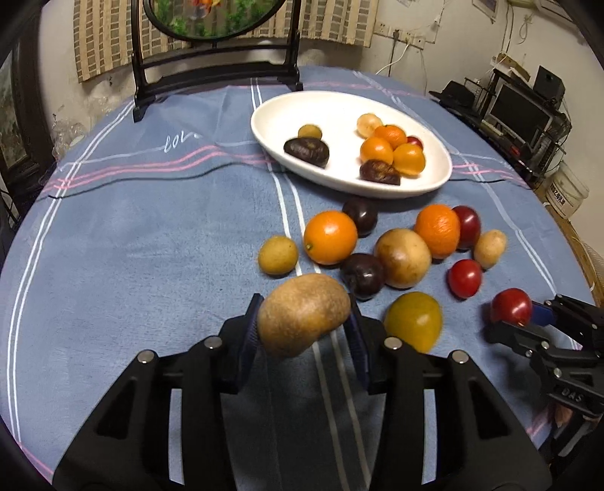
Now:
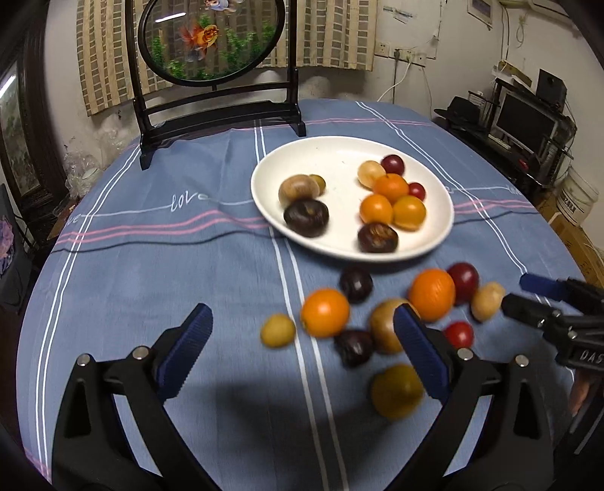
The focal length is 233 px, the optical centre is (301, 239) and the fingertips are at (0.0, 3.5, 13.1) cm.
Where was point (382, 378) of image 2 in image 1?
[398, 304]
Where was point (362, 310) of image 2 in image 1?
[367, 242]
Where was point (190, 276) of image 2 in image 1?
[181, 207]
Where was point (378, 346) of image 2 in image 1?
[388, 276]
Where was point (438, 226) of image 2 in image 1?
[438, 173]
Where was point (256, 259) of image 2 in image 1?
[254, 189]
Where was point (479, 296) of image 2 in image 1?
[482, 241]
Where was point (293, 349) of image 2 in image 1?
[294, 276]
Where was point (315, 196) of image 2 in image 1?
[316, 137]
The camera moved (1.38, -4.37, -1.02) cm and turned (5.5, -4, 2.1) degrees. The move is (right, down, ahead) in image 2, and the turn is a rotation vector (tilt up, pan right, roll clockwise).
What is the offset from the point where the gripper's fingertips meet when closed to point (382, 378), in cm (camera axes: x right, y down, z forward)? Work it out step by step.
In image 1: (398, 304)
Lens distortion: too large to triangulate
Estimated depth ≈ 12.8 cm
Right of the camera ≈ 5.4 cm
Down from the camera ≈ 9.2 cm
From the fingertips = (right, down, depth) − fingertips = (5.4, 9.2, 12.8) − (0.0, 3.5, 13.1) = (5.4, 5.7, -0.3) cm
Between the fingers? no
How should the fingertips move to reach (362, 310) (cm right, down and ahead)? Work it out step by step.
In image 1: (367, 242)
Lens distortion: too large to triangulate
Estimated depth ≈ 19.1 cm
Right of the camera ≈ 5.3 cm
Down from the camera ≈ 6.2 cm
From the fingertips = (right, down, depth) − fingertips = (5.3, 6.2, 19.1) − (0.0, 3.5, 13.1) = (5.3, 2.7, 6.0) cm
Between the fingers? no
